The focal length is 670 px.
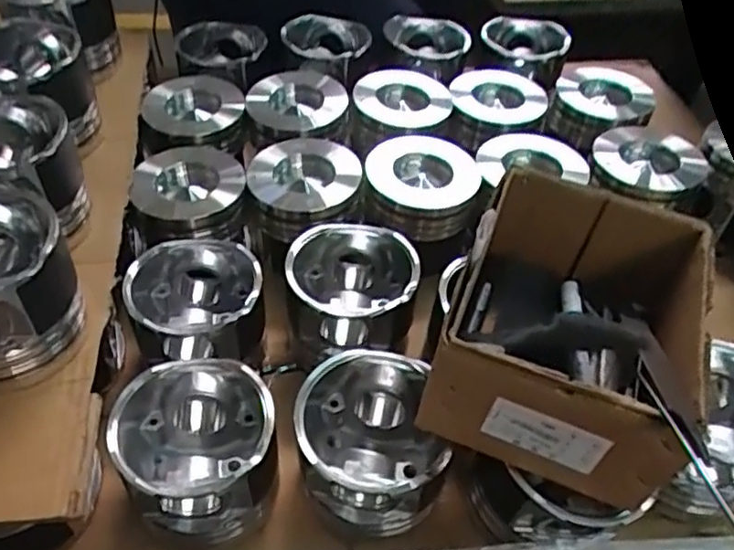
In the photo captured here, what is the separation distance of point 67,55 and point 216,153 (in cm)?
16.6

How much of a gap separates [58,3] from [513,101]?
49.8cm

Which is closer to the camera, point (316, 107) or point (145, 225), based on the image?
point (145, 225)

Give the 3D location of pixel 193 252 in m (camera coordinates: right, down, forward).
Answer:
(-0.153, -0.020, 0.582)

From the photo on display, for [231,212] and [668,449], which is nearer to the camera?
[668,449]

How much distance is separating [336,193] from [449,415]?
32.9cm

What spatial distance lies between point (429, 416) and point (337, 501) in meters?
0.094

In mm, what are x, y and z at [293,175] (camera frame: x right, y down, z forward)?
(-74, -100, 676)

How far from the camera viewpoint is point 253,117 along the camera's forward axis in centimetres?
73.7

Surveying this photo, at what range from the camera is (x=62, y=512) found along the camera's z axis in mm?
405

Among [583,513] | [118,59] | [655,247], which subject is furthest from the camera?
[118,59]

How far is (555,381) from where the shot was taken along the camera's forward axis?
1.232ft

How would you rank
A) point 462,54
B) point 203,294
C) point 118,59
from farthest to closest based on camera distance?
point 462,54, point 118,59, point 203,294

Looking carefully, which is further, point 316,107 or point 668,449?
point 316,107

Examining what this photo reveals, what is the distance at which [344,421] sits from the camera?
51.2 cm

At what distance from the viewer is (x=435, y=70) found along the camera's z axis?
85.7 cm

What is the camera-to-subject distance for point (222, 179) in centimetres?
66.1

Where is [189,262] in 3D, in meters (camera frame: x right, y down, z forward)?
(-0.157, -0.011, 0.582)

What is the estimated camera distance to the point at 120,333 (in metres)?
0.609

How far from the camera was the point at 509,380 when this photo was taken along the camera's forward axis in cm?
38.5

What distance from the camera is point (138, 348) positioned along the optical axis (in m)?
0.624

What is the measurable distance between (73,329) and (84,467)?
11.6cm

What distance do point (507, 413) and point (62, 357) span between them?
316mm
